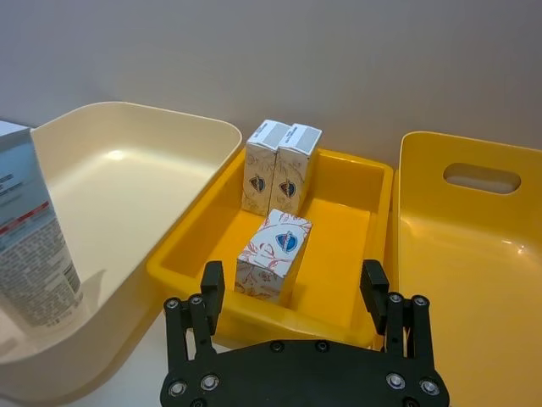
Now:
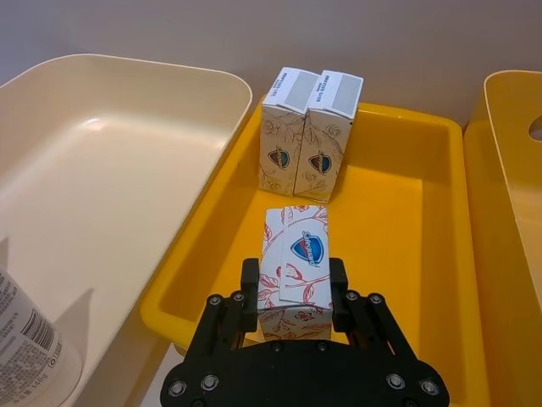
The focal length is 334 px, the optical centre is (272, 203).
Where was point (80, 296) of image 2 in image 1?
[94, 275]
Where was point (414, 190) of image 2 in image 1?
[362, 217]
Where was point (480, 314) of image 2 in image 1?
hidden
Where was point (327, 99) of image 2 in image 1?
[293, 141]
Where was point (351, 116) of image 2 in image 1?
[308, 153]
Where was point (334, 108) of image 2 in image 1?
[296, 147]
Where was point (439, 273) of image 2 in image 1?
hidden
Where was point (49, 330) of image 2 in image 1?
[78, 281]
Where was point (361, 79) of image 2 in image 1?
[320, 131]
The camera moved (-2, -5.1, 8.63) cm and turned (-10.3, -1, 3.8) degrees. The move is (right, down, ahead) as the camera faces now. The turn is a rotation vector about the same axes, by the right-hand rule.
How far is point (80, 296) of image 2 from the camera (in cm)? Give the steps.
Match in image 1: (94, 275)
Lens distortion: small
Without the rotation = (94, 275) rotated by (10.3, 1, -3.8) degrees = (109, 225)
Parallax in y = 225 − 296 = -71 px
Pixels from centre = 225 − 203 = 22 px
Depth = (focal length × move down − pixels from centre × move ahead) / parallax = (334 × (-5.1) − 22 × 8.63) / (-71) = (-1703.4 − 189.86) / (-71) = -1893.26 / (-71) = 26.7 cm
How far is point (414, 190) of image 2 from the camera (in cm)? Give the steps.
Match in image 1: (362, 217)
Lens distortion: small
Without the rotation = (362, 217) rotated by (10.3, 1, -3.8) degrees = (368, 150)
Parallax in x = 368 − 414 = -46 px
Pixels from centre = 368 − 272 = 96 px
Depth = (focal length × move right − pixels from centre × move ahead) / parallax = (334 × (-2) − 96 × 8.63) / (-46) = (-668 − 828.48) / (-46) = -1496.48 / (-46) = 32.5 cm
